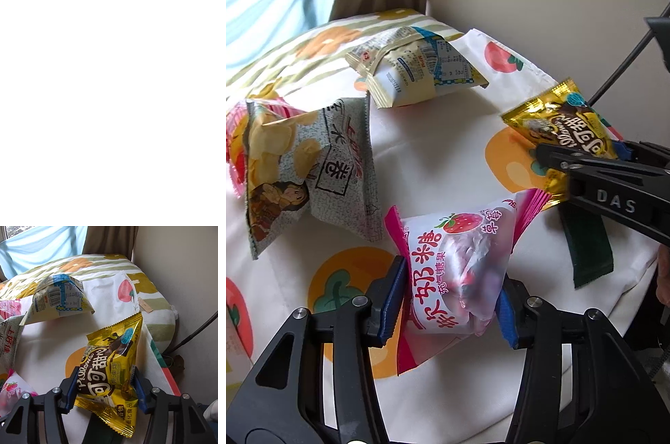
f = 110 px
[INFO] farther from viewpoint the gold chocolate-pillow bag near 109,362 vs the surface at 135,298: the surface at 135,298
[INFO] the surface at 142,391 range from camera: 7.3cm
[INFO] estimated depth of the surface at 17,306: 20.7cm
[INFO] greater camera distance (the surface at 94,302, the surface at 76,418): the surface at 94,302
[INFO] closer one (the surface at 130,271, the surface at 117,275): the surface at 117,275
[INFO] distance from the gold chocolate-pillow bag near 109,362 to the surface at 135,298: 12.5cm
